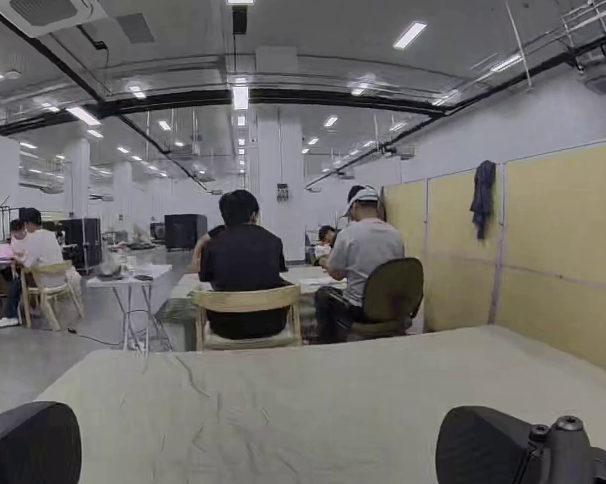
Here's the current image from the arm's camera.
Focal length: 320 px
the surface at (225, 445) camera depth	66cm
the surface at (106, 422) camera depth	66cm
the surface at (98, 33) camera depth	474cm
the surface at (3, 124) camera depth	488cm
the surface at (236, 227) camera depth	161cm
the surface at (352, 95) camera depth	651cm
